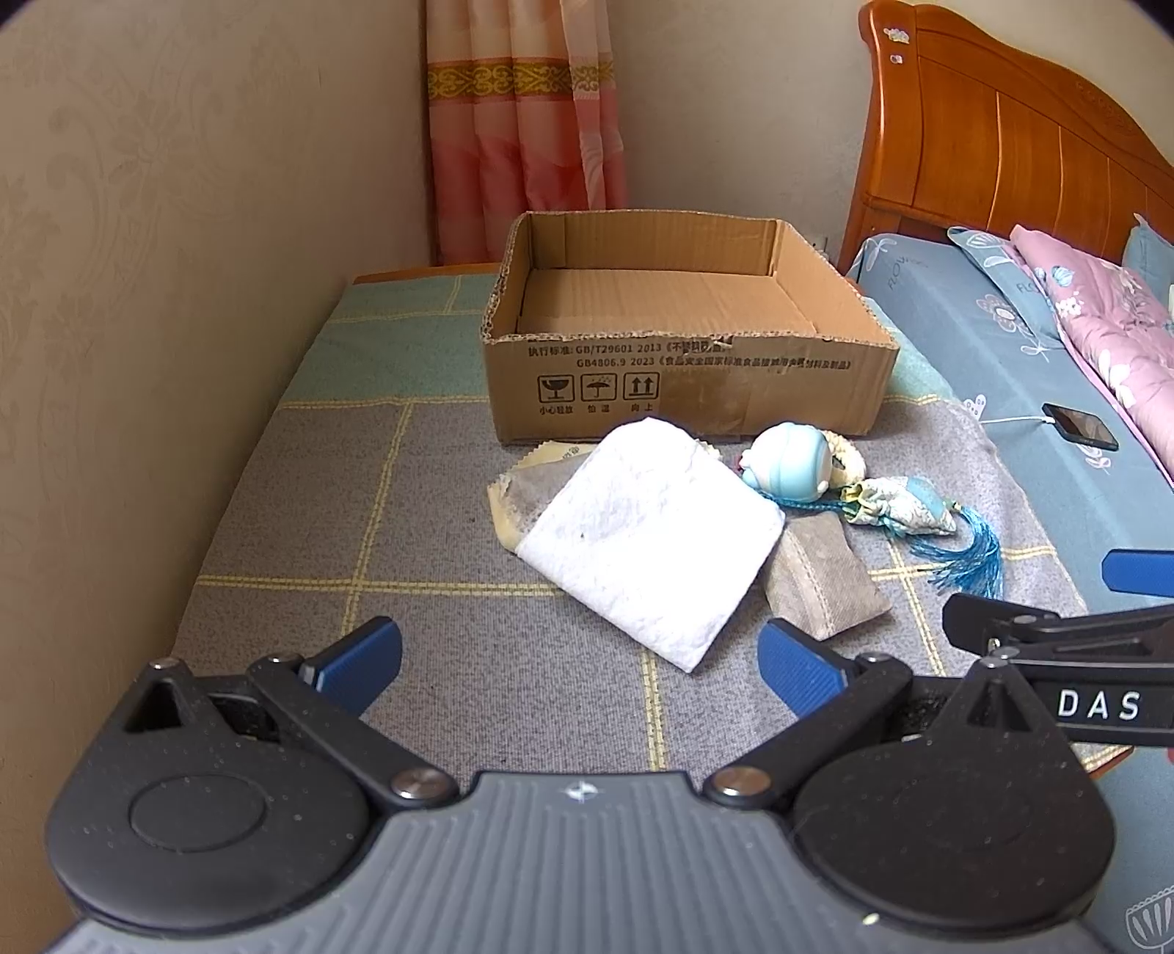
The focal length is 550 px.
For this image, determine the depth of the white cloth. The estimated depth of the white cloth from the camera is 265 mm.
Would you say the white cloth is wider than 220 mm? No.
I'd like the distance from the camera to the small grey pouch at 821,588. The range from the camera to the small grey pouch at 821,588 is 250 mm.
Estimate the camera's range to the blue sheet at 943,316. From the lens, the blue sheet is about 801 mm away.
